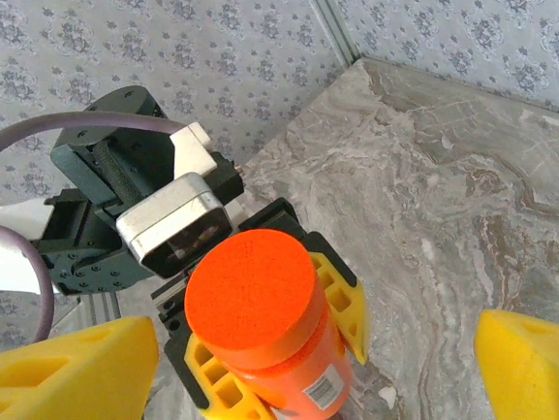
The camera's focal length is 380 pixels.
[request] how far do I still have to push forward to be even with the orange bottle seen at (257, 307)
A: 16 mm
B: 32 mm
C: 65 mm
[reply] B: 32 mm
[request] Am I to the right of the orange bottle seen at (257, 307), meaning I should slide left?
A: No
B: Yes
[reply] B: Yes
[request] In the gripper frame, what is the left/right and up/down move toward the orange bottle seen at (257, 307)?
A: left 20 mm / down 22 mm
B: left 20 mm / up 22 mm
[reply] A: left 20 mm / down 22 mm
